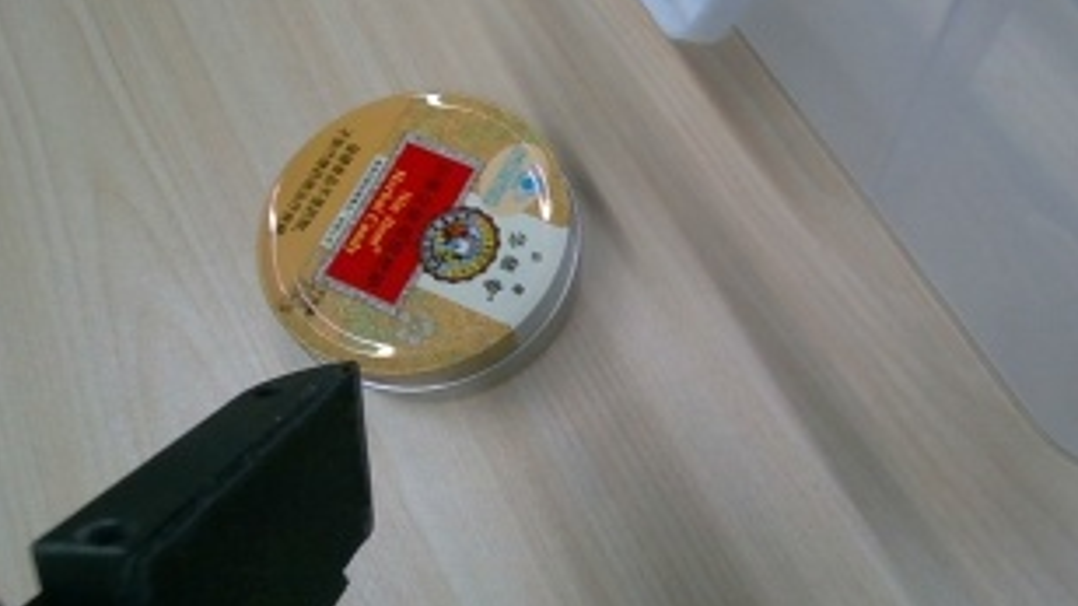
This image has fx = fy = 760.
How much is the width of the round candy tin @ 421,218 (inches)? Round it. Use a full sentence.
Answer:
Width-wise, the round candy tin @ 421,218 comes in at 3 inches.
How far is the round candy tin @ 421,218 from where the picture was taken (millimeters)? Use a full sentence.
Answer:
Relative to the camera, the round candy tin @ 421,218 sits at a depth of 169 millimeters.
